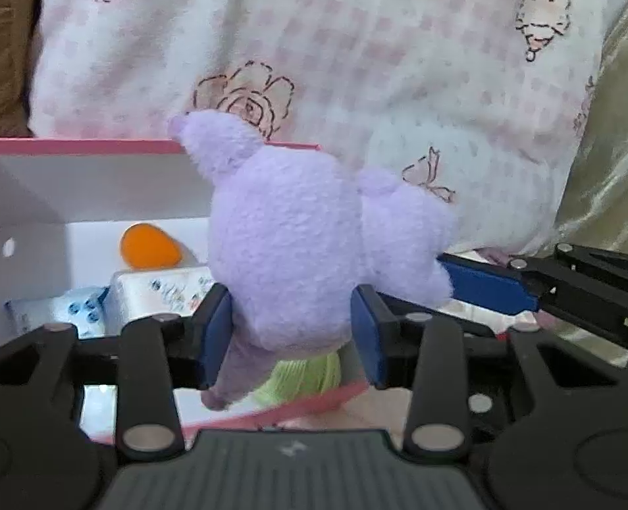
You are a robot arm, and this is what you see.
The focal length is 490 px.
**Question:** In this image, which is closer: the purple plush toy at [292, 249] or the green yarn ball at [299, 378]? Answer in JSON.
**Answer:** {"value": "purple plush toy"}

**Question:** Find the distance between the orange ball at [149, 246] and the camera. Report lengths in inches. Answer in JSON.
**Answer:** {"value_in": 14.8}

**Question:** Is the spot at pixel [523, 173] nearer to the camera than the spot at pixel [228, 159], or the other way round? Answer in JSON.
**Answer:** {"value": "spot at pixel [228, 159]"}

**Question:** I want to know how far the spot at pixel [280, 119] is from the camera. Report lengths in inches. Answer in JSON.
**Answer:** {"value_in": 17.0}

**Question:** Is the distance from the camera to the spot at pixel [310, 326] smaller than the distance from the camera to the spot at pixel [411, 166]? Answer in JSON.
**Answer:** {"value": true}

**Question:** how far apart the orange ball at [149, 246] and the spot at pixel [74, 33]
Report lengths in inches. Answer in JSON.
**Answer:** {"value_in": 7.4}

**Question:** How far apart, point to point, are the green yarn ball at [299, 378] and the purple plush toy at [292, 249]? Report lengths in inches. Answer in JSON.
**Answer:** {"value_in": 8.3}

